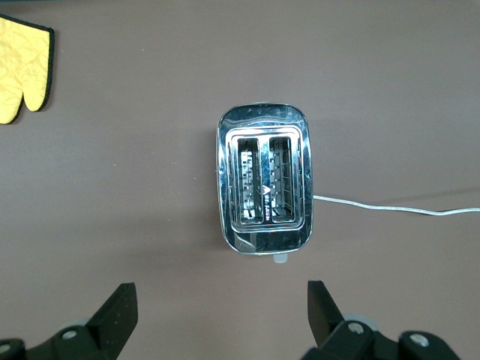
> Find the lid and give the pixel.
lid not found
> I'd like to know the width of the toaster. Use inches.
6.0
